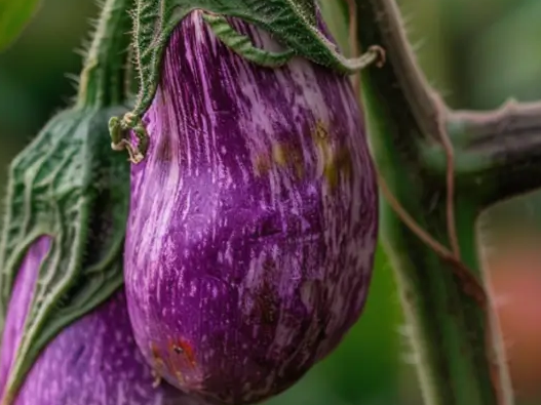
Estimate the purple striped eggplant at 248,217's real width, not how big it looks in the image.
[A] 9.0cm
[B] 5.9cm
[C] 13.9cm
[B]
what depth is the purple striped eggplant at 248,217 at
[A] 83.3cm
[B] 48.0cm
[B]
